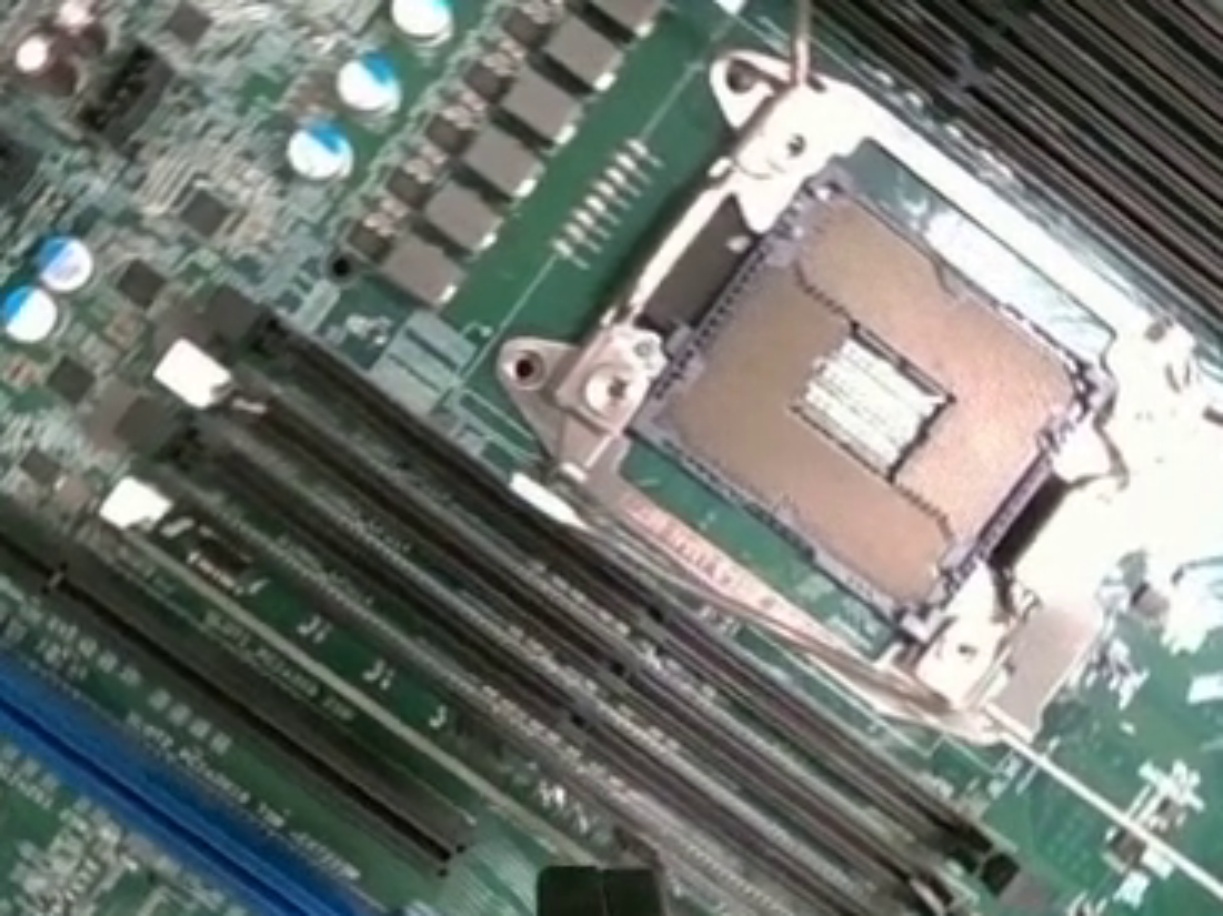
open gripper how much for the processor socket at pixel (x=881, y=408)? I'd estimate 5.8 cm.
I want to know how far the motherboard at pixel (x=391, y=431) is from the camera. About 20.1 cm.
